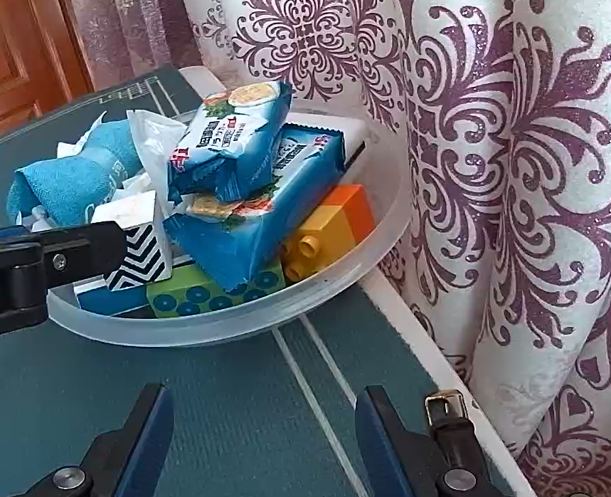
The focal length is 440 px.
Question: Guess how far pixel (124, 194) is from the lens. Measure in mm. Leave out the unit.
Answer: 222

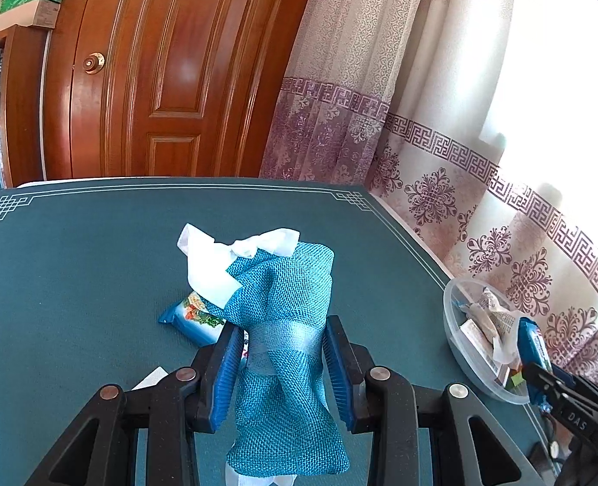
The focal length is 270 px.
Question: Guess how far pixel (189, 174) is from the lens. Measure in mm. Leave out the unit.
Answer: 886

